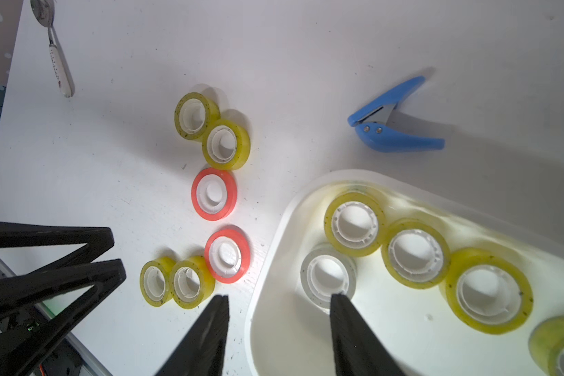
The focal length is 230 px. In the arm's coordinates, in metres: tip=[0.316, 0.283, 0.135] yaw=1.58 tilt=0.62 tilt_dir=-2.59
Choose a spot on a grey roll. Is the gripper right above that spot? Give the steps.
Grey roll: pixel (327, 277)
Where the gripper would land: (322, 244)
Error right in the image ≈ 0.004 m
Error up in the image ≈ -0.029 m
Image right, in the arm's axes = (cos(yaw), sin(yaw)) = (cos(1.58), sin(1.58)) = (-0.009, 1.000)
Image up, in the arm's axes = (-sin(yaw), cos(yaw)) = (-1.000, -0.009)
Move = error right × image right + error up × image up = 0.004 × (-0.009, 1.000) + (-0.029) × (-1.000, -0.009) = (0.029, 0.004) m
Target = tip + move = (0.316, 0.283) + (0.029, 0.004) = (0.345, 0.287) m
Distance to move = √(0.029² + 0.004²) = 0.029 m
Lined up (within 0.02 m)? 0.029 ≥ 0.02, so no
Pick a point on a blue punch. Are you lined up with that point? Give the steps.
Blue punch: pixel (395, 139)
Where the gripper would land: (322, 244)
Error right in the image ≈ 0.058 m
Error up in the image ≈ 0.080 m
Image right, in the arm's axes = (cos(yaw), sin(yaw)) = (cos(1.58), sin(1.58)) = (-0.009, 1.000)
Image up, in the arm's axes = (-sin(yaw), cos(yaw)) = (-1.000, -0.009)
Move = error right × image right + error up × image up = 0.058 × (-0.009, 1.000) + 0.080 × (-1.000, -0.009) = (-0.081, 0.057) m
Target = tip + move = (0.316, 0.283) + (-0.081, 0.057) = (0.235, 0.340) m
Distance to move = √((-0.081)² + 0.057²) = 0.099 m
Lined up (within 0.02 m)? 0.099 ≥ 0.02, so no
